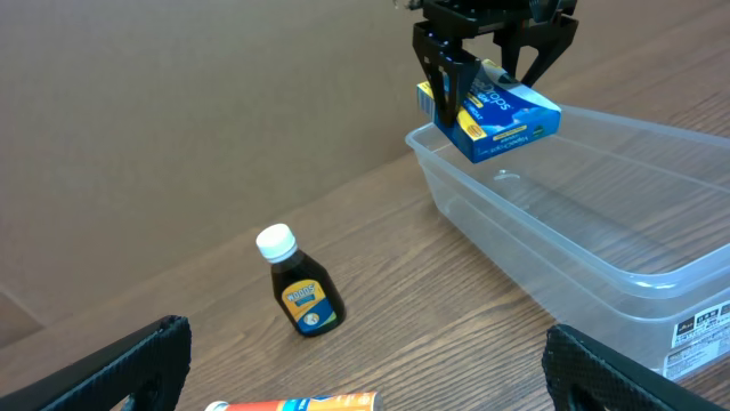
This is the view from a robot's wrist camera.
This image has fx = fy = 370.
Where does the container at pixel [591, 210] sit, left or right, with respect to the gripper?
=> right
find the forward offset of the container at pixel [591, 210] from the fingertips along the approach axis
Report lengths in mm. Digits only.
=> 251
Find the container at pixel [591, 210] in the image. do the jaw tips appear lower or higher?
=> lower
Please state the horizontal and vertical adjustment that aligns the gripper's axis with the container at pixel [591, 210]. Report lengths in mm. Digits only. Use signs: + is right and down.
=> 219, 89
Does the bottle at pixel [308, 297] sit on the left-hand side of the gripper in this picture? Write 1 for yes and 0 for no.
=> 1
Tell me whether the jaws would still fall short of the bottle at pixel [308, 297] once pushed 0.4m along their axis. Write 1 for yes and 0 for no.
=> 0
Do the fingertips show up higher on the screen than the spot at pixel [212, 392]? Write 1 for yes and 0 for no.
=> 1
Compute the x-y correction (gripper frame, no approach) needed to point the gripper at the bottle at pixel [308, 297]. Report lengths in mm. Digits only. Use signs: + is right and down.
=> -51, 143
